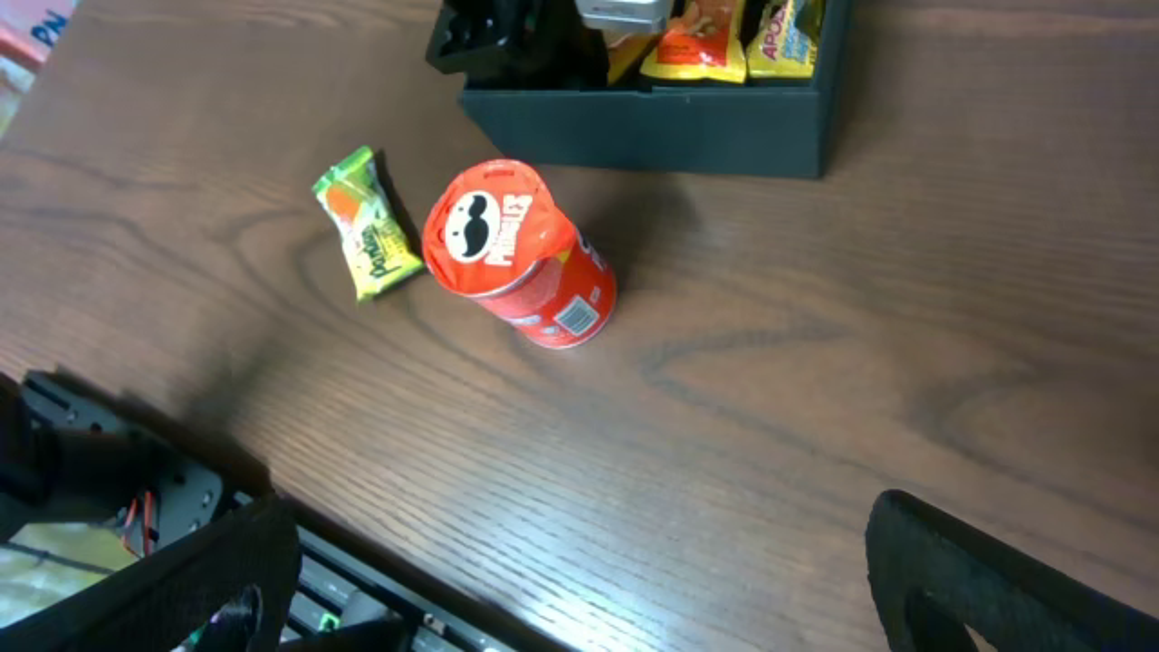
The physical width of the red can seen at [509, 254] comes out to 5.7 cm.
